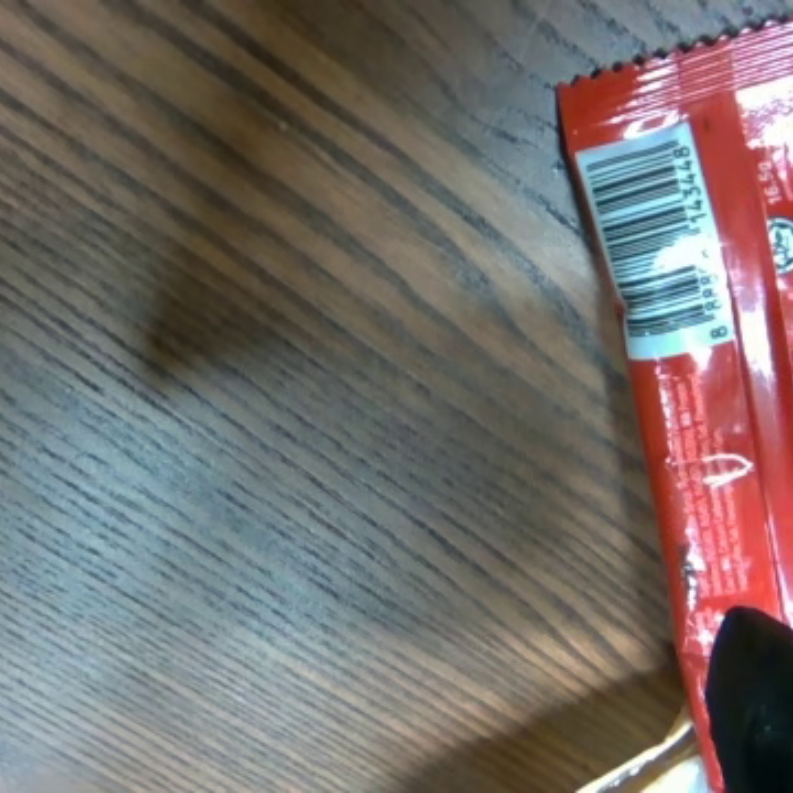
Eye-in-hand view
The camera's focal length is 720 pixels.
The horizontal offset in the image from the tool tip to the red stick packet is 5.4 centimetres right.
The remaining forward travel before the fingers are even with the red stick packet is 3.9 centimetres.
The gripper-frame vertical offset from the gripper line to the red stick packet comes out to 6.3 centimetres up.
